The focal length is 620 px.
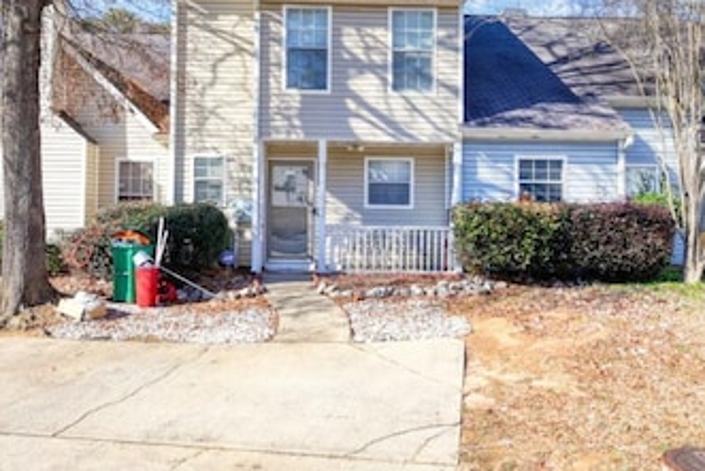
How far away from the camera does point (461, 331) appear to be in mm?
8230

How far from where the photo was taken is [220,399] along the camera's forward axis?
565cm

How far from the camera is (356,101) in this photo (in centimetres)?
1228

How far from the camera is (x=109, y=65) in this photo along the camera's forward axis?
13.2 m

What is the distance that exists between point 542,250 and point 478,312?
2.03 metres

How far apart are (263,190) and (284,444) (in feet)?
28.1

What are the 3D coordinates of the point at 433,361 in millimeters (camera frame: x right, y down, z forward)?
(865, 1327, 6881)

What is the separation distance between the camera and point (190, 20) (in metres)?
13.0

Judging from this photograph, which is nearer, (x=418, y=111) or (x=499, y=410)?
(x=499, y=410)

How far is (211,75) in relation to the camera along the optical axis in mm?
13120

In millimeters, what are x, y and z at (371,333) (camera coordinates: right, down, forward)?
(236, 1223, 8107)

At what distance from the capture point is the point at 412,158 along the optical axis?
530 inches

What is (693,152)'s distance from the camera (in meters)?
10.6

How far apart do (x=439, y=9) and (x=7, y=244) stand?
29.2 ft

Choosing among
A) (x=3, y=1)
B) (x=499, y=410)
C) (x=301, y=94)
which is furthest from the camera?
(x=301, y=94)

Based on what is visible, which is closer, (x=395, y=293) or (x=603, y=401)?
(x=603, y=401)

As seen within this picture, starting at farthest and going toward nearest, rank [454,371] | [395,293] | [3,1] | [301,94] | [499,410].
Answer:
[301,94] → [395,293] → [3,1] → [454,371] → [499,410]

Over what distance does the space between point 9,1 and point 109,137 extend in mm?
5822

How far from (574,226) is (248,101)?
23.3 feet

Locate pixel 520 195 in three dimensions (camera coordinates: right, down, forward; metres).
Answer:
(3.37, -0.85, 12.53)

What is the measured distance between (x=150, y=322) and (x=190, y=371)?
7.98 ft

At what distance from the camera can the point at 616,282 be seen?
1116cm

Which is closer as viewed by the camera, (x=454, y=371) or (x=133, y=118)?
(x=454, y=371)
